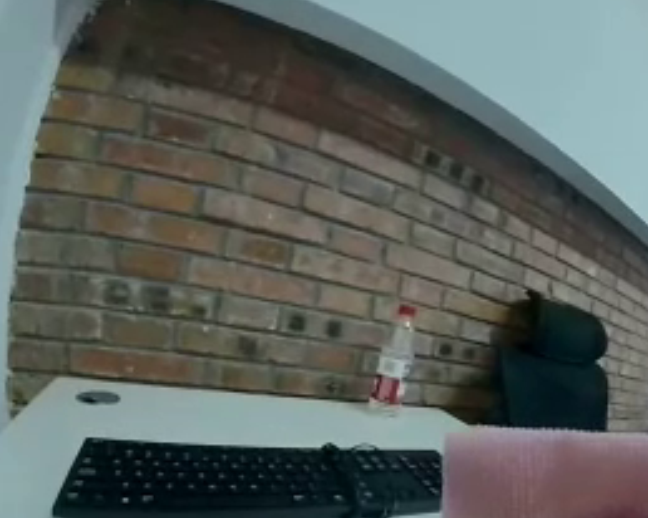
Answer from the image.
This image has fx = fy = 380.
(1) In this picture, how far from the camera is the point at (440, 182)?
Options: 2124 mm | 860 mm | 3337 mm | 1352 mm
Solution: 860 mm
(2) depth from camera for the point at (172, 111)
Options: 349 mm | 88 mm | 175 mm | 695 mm
Solution: 695 mm
(3) How far back from the lens is the point at (114, 109)?
Options: 1378 mm | 664 mm
Solution: 664 mm
(4) between the point at (367, 436) and the point at (207, 290) which is further from camera
Options: the point at (207, 290) | the point at (367, 436)
Solution: the point at (207, 290)
